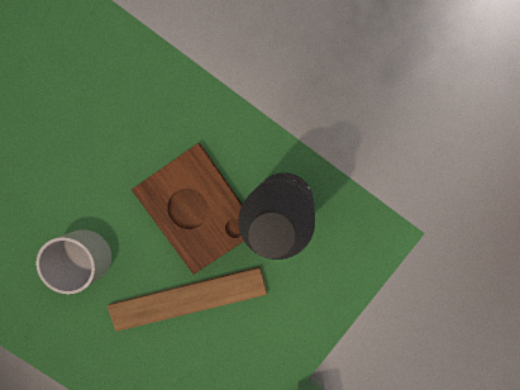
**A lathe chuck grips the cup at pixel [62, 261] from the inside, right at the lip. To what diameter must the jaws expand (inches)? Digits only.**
1.9

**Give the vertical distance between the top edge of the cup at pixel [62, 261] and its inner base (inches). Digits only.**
1.5

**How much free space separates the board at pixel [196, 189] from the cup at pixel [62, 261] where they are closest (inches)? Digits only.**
2.2

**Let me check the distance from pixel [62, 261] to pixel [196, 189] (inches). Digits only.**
6.2

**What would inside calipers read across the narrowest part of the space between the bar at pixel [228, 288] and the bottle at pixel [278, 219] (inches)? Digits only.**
1.6

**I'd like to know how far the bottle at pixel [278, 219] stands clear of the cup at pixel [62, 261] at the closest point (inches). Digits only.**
5.9

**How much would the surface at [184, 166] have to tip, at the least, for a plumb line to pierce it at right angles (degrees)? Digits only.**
0

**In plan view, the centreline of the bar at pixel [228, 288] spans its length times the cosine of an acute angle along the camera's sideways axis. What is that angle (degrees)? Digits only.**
15

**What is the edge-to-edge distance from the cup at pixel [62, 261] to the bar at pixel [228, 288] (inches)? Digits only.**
1.1

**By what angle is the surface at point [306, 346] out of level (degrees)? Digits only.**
0

